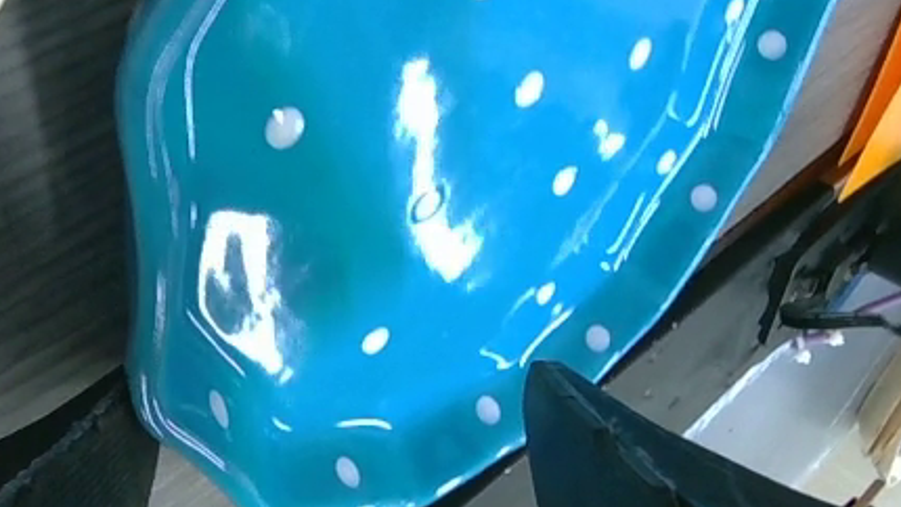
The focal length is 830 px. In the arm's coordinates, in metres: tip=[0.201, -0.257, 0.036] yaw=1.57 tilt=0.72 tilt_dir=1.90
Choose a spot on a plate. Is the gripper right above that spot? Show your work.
Plate: at (476, 30)
Spot straight below the gripper: (300, 324)
Error right in the picture: about 0.041 m
Error up in the picture: about 0.048 m
Picture right, in the arm's axes = (cos(yaw), sin(yaw)) = (cos(1.57), sin(1.57)) = (0.001, 1.000)
Picture up, in the arm's axes = (-sin(yaw), cos(yaw)) = (-1.000, 0.001)
Move = error right * picture right + error up * picture up = 0.041 * (0.001, 1.000) + 0.048 * (-1.000, 0.001) = (-0.048, 0.041) m
New position = tip + move = (0.201, -0.257) + (-0.048, 0.041) = (0.153, -0.216) m
Length of the move = sqrt((-0.048)^2 + 0.041^2) = 0.063 m
Lined up (within 0.02 m)? 0.063 >= 0.02, so no
